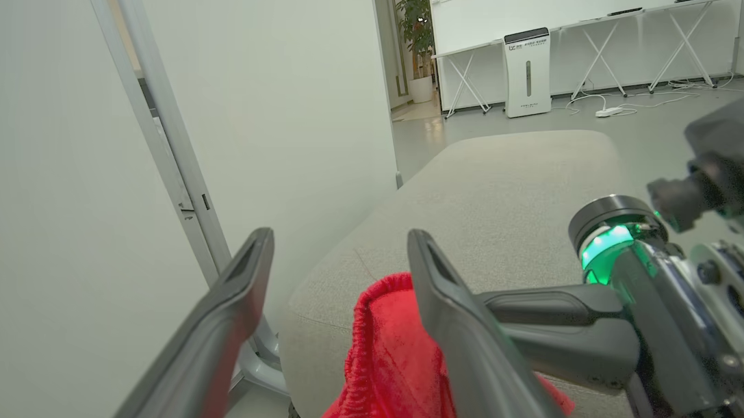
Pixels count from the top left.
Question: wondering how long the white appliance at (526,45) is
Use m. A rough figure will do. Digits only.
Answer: 0.7

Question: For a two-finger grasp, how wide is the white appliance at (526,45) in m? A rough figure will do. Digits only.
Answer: 0.3

